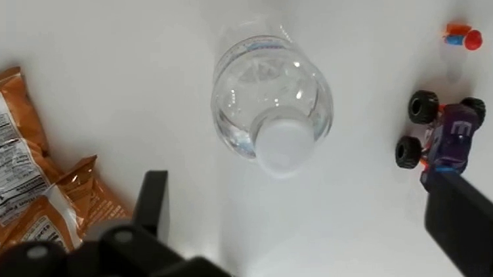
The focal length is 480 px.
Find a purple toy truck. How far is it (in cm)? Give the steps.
Position in the image: (451, 120)
Opposite edges: (424, 185), (448, 104)
Span in the image = √((448 - 424)² + (185 - 104)²) = 84 px
True span ≈ 6.5 cm
Distance = focal length · true span / span in the image = 480 · 6.5 / 84 = 37.1 cm
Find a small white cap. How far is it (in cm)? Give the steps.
Position in the image: (285, 140)
Opposite edges: (255, 151), (314, 143)
Span in the image = √((314 - 255)² + (151 - 143)²) = 60 px
True span ≈ 2.5 cm
Distance = focal length · true span / span in the image = 480 · 2.5 / 60 = 20.0 cm
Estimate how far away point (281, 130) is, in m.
0.205
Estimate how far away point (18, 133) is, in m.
0.383
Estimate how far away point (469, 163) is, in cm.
41.9
